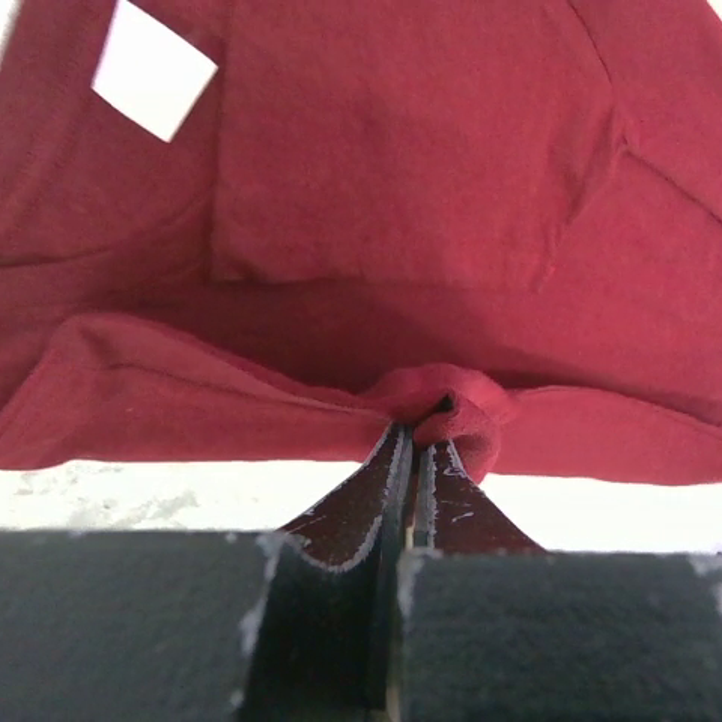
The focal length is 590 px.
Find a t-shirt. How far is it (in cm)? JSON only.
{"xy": [533, 232], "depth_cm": 32.0}
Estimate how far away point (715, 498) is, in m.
0.690
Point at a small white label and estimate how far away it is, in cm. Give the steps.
Position in the image: (152, 74)
Edge pixels: (118, 109), (170, 30)
Apparent size = √((170 − 118)² + (109 − 30)²) = 95 px
True size ≈ 3.1 cm
Depth = focal length × true size / apparent size = 590 × 3.1 / 95 = 19.3 cm
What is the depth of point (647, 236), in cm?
37.9
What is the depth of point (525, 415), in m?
0.388
